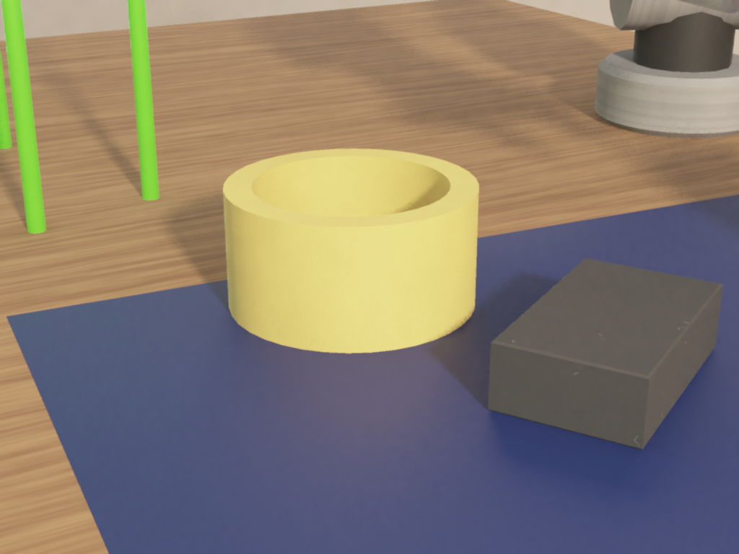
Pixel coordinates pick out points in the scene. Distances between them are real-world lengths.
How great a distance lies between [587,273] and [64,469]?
19.5 cm

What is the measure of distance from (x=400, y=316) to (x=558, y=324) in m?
0.063

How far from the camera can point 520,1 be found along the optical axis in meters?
3.305

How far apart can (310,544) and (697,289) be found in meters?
0.176

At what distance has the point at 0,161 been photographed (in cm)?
65.5

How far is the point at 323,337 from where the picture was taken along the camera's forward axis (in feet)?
1.405

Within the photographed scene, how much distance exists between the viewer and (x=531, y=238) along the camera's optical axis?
21.23 inches

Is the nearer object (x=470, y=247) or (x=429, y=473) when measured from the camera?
(x=429, y=473)

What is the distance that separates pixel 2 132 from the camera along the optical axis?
0.674m

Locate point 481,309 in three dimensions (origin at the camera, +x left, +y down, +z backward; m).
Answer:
(-0.044, 0.013, -0.465)

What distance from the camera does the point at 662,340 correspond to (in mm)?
380

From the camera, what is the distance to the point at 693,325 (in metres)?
0.394

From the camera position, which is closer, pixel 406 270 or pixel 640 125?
pixel 406 270

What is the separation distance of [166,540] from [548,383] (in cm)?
12.8

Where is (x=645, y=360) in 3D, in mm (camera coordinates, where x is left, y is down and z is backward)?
(-84, 26, -366)

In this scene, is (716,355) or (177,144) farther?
(177,144)

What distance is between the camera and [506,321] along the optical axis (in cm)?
45.5
